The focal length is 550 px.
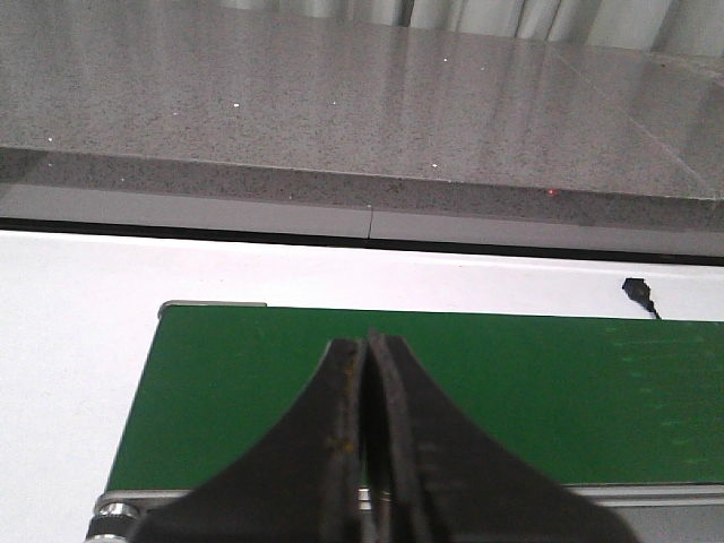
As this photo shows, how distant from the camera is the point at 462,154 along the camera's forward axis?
0.632 m

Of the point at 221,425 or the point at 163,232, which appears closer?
the point at 221,425

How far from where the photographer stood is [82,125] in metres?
0.589

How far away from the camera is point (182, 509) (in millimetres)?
60

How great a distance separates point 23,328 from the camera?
1.564 ft

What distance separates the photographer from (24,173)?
1.826 feet

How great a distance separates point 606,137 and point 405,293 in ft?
1.188

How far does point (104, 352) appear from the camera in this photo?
46.6 centimetres

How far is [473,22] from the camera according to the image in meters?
1.099

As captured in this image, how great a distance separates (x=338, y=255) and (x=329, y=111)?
0.199 m

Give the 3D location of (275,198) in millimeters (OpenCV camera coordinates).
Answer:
(-92, -51, 585)

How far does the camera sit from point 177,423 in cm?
33.7

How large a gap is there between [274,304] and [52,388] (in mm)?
194

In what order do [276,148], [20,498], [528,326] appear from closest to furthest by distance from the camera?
1. [20,498]
2. [528,326]
3. [276,148]

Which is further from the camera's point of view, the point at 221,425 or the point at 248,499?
the point at 221,425

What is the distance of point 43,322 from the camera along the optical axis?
48.4 centimetres

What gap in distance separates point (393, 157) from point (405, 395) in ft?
1.740

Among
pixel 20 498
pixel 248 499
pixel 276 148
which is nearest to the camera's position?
pixel 248 499

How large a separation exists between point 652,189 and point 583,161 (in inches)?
3.19

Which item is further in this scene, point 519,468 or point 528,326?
point 528,326

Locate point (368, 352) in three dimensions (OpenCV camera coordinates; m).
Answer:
(0.001, 0.022, 0.117)

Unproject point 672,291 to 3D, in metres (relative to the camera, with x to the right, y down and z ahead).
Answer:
(0.345, 0.050, 0.623)

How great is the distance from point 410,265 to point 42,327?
0.356 m
